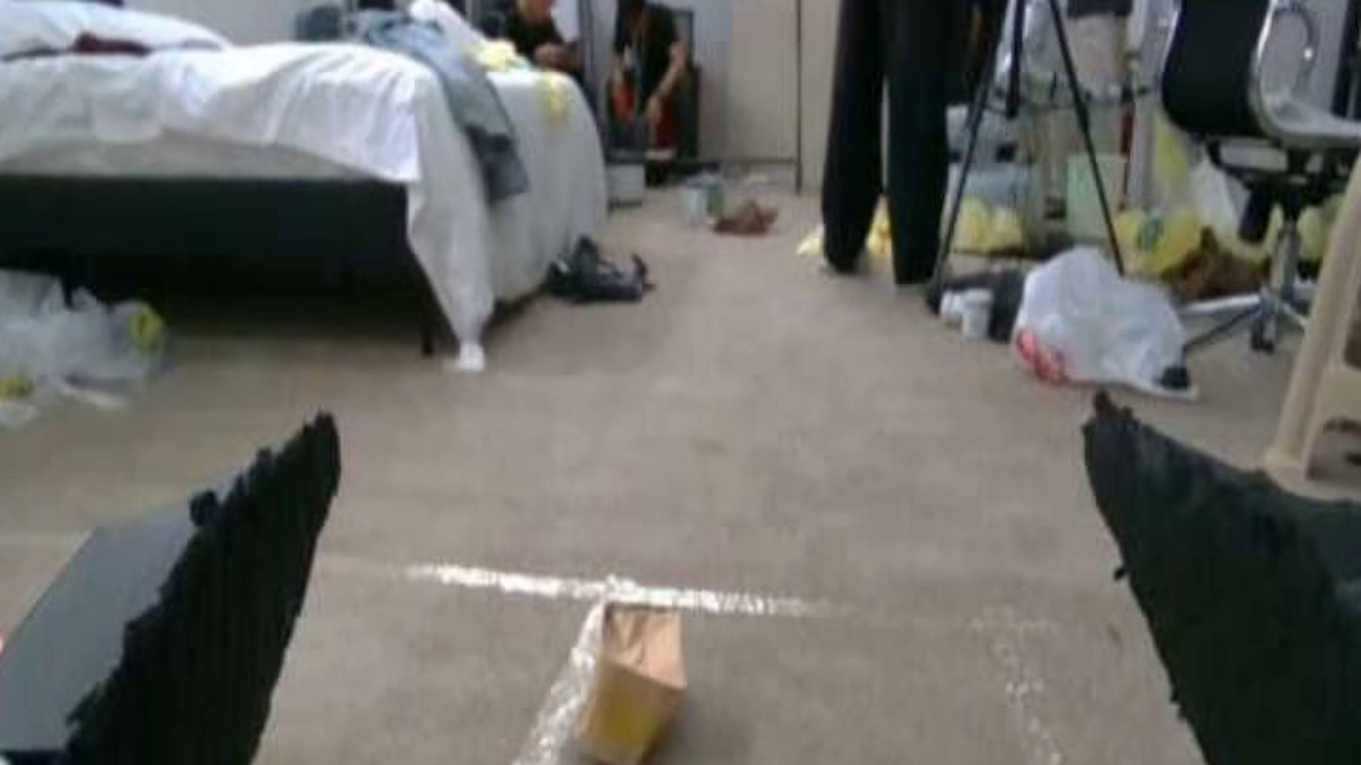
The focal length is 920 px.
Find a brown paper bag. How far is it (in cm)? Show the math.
Position in the image: (638, 690)
Endpoints: (594, 679), (683, 699)
Apparent size = sqrt((683 - 594)**2 + (699 - 679)**2) = 91 px
Physical size ~ 9.0 cm
Depth = focal length * physical size / apparent size = 920 * 9.0 / 91 = 91.0 cm
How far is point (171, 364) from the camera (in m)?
2.231
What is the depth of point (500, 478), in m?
1.598
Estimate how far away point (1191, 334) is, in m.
2.205
